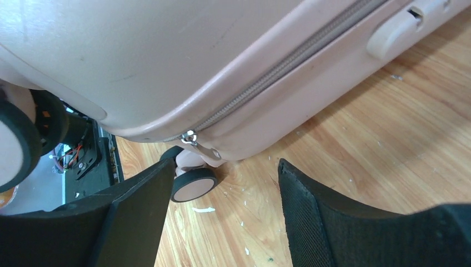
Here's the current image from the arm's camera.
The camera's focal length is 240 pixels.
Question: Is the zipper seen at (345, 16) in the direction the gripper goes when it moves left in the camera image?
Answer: No.

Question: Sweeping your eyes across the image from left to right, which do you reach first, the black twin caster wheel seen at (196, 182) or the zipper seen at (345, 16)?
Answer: The black twin caster wheel.

